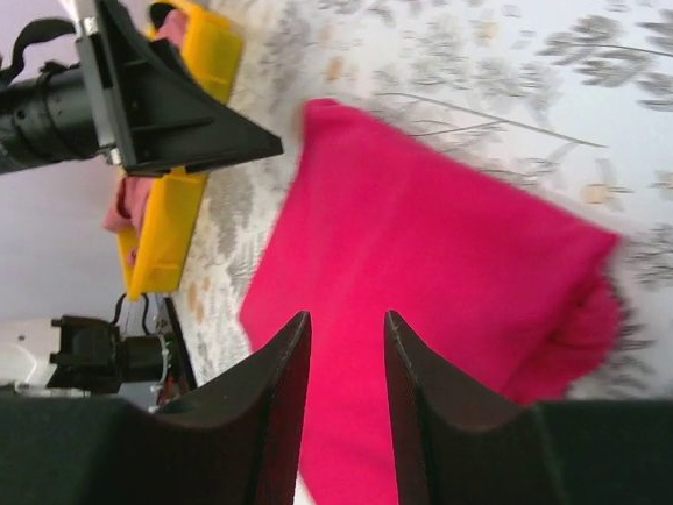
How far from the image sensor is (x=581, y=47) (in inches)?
7.34

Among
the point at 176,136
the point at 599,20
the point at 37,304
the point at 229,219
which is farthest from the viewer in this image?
the point at 37,304

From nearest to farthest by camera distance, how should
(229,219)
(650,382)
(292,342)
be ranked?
1. (292,342)
2. (650,382)
3. (229,219)

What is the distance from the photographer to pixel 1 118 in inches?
11.61

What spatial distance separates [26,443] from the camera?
0.03 meters

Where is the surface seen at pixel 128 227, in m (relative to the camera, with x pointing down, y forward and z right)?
(-0.037, 0.685, -0.308)

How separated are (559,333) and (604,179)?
62 millimetres

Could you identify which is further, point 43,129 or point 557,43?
point 43,129

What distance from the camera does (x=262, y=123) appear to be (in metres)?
0.45

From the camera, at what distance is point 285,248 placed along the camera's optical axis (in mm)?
337

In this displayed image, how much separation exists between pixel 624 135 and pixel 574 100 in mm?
28

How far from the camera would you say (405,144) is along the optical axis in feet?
0.81

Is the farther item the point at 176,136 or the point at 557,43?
the point at 176,136

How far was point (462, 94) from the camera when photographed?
239 mm

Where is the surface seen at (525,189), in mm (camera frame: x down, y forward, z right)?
(-28, 202, 85)

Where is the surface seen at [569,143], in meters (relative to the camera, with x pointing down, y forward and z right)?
(-0.045, 0.187, 0.097)

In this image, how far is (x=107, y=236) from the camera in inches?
31.71

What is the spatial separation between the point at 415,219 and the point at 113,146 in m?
0.19

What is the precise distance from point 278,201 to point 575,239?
0.926 feet

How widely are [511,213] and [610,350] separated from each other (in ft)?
0.21

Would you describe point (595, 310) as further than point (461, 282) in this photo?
No

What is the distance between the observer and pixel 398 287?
0.759 ft

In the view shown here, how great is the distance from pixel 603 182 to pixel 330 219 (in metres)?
0.16
